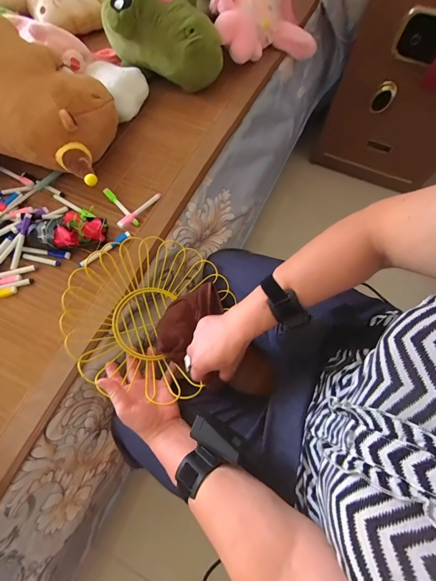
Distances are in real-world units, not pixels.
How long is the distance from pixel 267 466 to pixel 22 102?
2.324ft

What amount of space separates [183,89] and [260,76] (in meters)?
0.20

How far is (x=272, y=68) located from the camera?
75.3 cm

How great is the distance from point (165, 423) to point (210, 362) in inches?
4.18

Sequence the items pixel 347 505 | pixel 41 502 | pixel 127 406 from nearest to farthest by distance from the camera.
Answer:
1. pixel 347 505
2. pixel 127 406
3. pixel 41 502

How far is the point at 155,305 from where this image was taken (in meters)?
0.56

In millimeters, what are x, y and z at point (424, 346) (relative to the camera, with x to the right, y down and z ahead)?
(144, 39, 206)

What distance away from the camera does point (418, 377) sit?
204 millimetres

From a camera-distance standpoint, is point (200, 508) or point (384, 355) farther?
point (200, 508)

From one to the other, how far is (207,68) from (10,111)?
0.43 metres

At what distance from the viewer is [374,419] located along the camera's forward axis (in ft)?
0.71

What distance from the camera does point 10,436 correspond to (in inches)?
17.18

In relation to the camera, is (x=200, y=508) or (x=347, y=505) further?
(x=200, y=508)

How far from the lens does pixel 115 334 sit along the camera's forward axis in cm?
51.1

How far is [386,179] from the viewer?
47.56 inches

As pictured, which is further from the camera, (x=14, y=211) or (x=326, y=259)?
(x=14, y=211)

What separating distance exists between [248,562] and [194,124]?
759mm

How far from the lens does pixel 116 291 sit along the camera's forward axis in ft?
1.75

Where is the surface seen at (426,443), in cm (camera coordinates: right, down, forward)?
(13.1, 9.6, 18.5)

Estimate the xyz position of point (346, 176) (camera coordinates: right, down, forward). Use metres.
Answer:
(0.554, -0.490, 1.268)

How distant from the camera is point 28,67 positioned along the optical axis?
1.685 ft

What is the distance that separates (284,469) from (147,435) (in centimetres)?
18.6

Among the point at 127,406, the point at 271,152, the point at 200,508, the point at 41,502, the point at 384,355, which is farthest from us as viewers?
the point at 271,152
